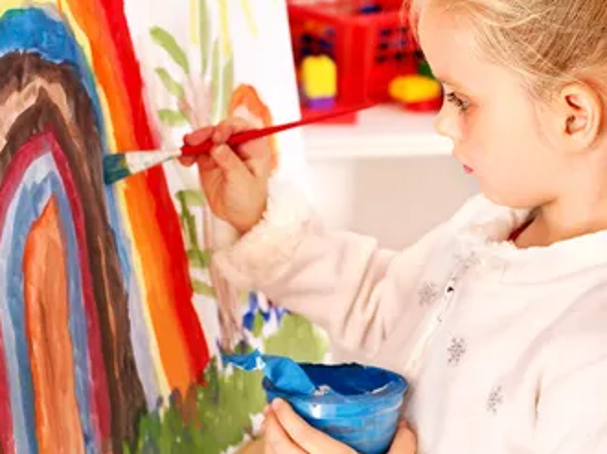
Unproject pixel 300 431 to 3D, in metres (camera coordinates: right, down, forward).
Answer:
(0.00, 0.15, 1.17)

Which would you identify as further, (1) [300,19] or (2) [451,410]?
(1) [300,19]

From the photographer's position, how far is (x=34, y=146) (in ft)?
3.66

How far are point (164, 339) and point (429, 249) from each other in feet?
0.87

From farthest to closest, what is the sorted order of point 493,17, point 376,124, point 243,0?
point 376,124 > point 243,0 > point 493,17

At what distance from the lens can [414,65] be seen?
2109mm

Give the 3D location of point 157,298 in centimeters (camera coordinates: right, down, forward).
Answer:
(-12, 6, 128)

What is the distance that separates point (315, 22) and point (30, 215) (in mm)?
957

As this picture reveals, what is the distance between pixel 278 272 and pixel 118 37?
0.28 m

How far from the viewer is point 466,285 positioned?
1274mm

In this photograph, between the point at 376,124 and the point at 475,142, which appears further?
the point at 376,124

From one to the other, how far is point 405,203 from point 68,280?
1.19 meters

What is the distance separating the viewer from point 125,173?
4.03 feet

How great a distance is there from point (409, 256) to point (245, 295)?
15 cm

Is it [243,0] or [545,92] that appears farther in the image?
[243,0]

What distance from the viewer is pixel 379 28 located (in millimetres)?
1999

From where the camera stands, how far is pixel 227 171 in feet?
4.40

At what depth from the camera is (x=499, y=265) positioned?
1.25 meters

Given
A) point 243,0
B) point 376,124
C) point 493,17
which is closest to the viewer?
point 493,17

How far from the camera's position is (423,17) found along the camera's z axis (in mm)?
1198

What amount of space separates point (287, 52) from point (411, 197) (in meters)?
0.85

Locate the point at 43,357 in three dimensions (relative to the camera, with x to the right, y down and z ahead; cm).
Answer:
(-19, 9, 112)

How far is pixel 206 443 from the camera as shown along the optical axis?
1340 mm
